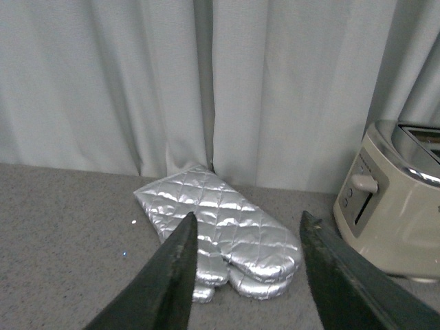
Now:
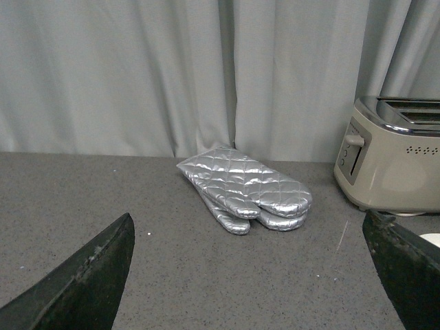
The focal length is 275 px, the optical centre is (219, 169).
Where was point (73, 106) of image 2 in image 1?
[10, 108]
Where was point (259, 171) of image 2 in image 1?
[237, 207]
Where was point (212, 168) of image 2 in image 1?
[178, 198]
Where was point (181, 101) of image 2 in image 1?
[146, 109]
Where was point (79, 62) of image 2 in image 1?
[11, 52]
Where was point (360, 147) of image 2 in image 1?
[371, 193]
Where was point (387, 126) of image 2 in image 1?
[411, 171]
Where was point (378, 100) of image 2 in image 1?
[399, 127]
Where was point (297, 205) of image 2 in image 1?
[279, 269]
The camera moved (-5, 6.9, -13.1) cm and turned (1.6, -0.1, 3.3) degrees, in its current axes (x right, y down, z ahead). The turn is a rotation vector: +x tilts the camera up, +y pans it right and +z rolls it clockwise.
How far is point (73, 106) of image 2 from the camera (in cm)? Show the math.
In image 1: (10, 108)
Lens distortion: small
Corrected for the turn = (10, 108) rotated by (-1.6, 0.1, -3.3) degrees = (9, 128)
Disparity in x = 9 - 73 = -64 px
Pixels from centre = 9 - 219 = -210 px
Depth = (focal length * move right - pixels from centre * move ahead) / disparity = (275 * (-5) - (-210) * (-13.1)) / (-64) = (-1375 - 2751) / (-64) = -4126 / (-64) = 64.5 cm
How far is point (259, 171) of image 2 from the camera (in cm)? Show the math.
In image 1: (237, 207)
Lens distortion: small
Corrected for the turn = (237, 207) rotated by (-1.6, 0.1, -3.3) degrees = (240, 214)
Disparity in y = 214 - 171 = 43 px
Pixels from centre = 214 - 169 = 45 px
Depth = (focal length * move down - pixels from centre * move ahead) / disparity = (275 * 6.9 - 45 * (-13.1)) / 43 = (1897.5 - (-589.5)) / 43 = 2487 / 43 = 57.8 cm
